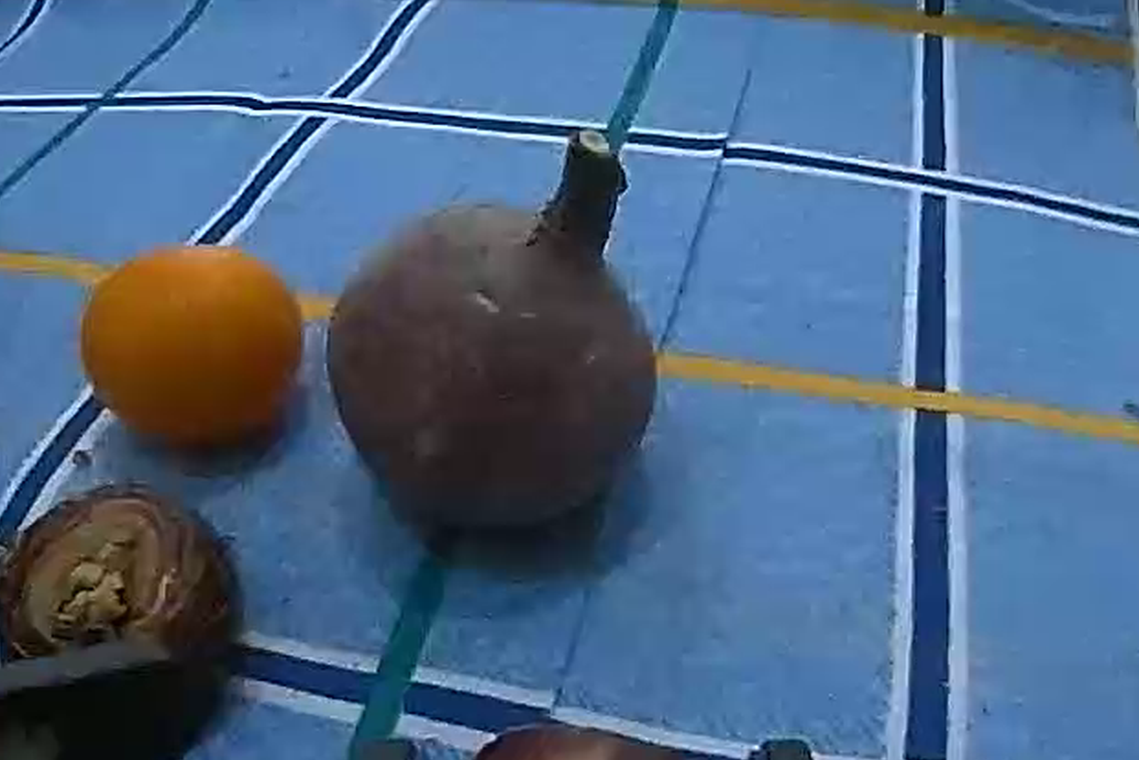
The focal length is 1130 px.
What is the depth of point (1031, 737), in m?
0.14
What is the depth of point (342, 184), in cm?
25.0
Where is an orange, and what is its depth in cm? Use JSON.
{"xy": [193, 333], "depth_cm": 17.8}
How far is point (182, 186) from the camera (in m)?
0.26
